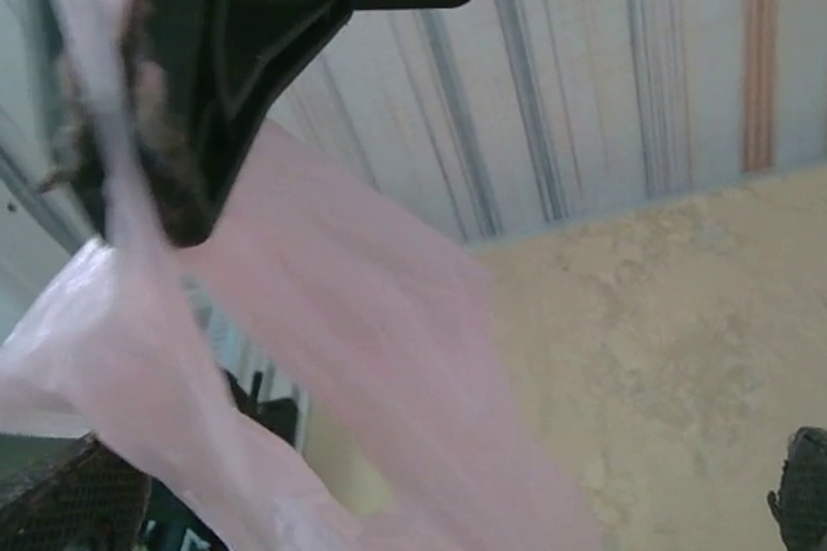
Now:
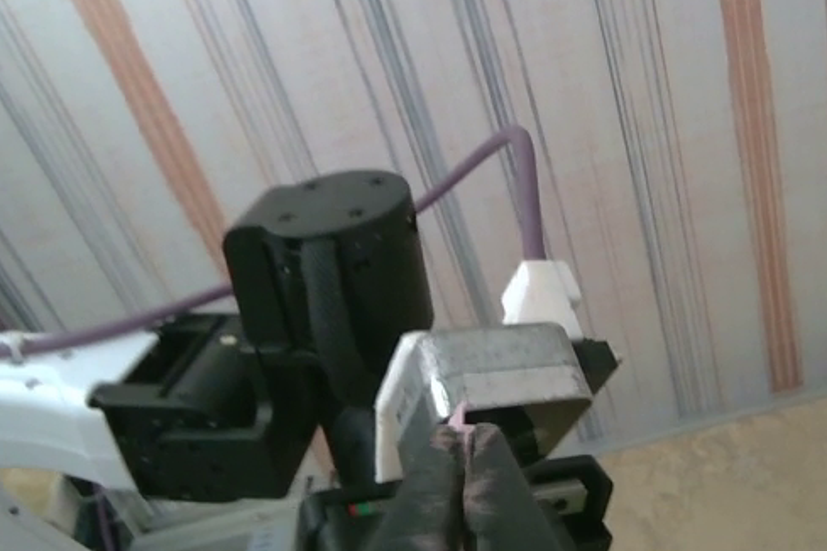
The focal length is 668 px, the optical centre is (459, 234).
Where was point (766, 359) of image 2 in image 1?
[741, 137]
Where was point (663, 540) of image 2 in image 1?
[624, 301]
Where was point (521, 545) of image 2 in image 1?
on the gripper
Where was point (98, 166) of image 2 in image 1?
out of view
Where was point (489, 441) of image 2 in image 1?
on the gripper
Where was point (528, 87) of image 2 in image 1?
out of view
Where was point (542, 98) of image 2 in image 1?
out of view
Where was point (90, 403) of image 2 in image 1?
moved
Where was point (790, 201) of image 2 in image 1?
out of view
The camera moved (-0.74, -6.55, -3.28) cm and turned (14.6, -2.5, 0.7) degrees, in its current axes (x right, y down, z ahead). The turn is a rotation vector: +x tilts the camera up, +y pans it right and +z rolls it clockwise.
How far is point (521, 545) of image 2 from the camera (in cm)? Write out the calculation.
Match in image 1: it moves with the camera, so can't triangulate
Estimated depth: about 6.2 cm
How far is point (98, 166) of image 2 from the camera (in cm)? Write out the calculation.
Match in image 1: out of view, so can't triangulate
Estimated depth: about 61.8 cm
